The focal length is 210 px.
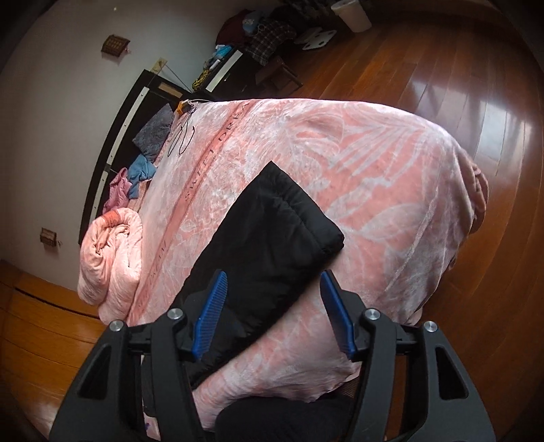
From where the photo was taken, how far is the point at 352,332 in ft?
0.225

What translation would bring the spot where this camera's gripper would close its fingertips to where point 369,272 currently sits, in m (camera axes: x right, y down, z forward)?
(0.099, 0.015, 0.066)

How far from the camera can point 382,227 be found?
0.642ft

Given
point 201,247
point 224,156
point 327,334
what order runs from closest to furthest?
point 327,334
point 201,247
point 224,156

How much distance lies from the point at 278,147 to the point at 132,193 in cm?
155.1

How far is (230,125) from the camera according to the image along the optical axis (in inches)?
23.43

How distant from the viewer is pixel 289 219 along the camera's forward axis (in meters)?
0.243

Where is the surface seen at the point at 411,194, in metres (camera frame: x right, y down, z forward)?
(0.148, -0.030, 0.186)

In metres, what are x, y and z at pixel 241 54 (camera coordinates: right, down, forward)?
(-0.261, -1.431, 1.328)

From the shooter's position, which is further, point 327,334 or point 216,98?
point 216,98

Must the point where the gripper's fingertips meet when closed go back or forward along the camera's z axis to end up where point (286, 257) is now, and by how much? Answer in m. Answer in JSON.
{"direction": "forward", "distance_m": 0.094}

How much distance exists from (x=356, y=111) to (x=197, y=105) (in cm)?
132.4

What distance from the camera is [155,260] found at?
2.366ft

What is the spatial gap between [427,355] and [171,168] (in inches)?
44.30

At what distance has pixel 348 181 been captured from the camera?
9.37 inches

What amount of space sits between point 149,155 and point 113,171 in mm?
540

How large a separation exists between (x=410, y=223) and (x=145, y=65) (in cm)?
220.5

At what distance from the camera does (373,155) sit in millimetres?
224

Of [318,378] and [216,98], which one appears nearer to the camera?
[318,378]

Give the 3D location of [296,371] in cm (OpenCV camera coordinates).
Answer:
(3.3, 20.1, 22.9)

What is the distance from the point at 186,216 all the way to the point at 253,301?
423mm

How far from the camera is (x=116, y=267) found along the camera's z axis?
0.839m

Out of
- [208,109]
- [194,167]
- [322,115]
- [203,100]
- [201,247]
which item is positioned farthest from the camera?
[203,100]

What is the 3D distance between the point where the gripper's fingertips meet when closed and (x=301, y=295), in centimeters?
11.8

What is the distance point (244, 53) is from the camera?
1.336 metres

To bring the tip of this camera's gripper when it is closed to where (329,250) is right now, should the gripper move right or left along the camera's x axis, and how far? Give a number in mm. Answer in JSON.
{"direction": "right", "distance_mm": 54}
